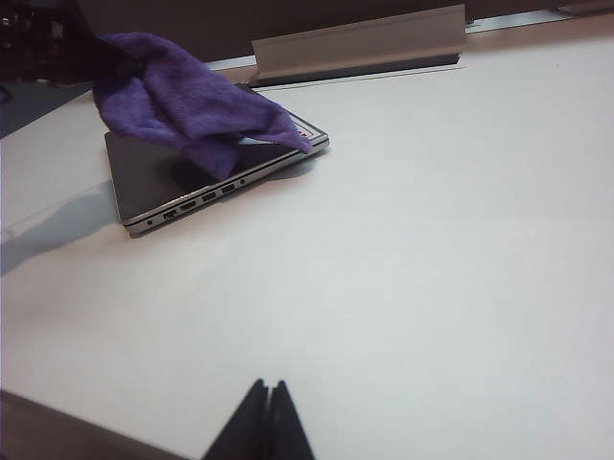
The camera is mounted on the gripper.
depth of the laptop at (x=154, y=187) (centimetres) = 47
the spot at (x=51, y=316) depth (centimetres) = 36
the spot at (x=135, y=310) farther than the spot at (x=154, y=415) by (centimetres) = 8
shallower of the spot at (x=310, y=409) and the spot at (x=374, y=226) = spot at (x=310, y=409)
distance from the laptop at (x=154, y=187) to the spot at (x=305, y=68) (centimetres) = 43
the spot at (x=154, y=415) to the spot at (x=135, y=310) straight line (centimetres) = 10
straight-line distance the spot at (x=51, y=316) to the spot at (x=374, y=226) (centimetres) = 27
